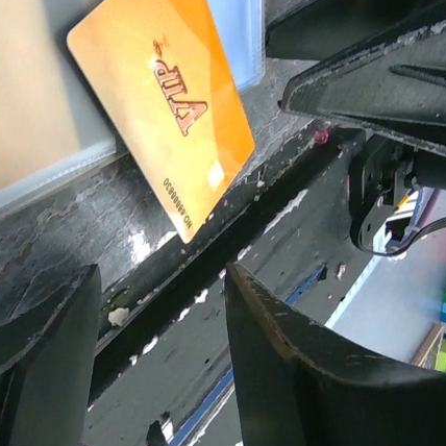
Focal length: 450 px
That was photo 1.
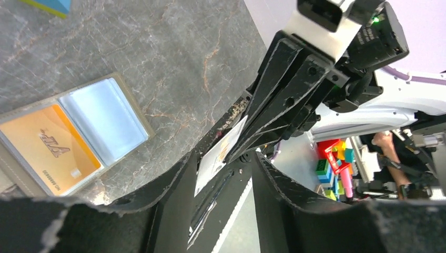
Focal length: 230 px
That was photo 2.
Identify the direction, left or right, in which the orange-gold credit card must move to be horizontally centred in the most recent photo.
right

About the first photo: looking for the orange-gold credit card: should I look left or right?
left

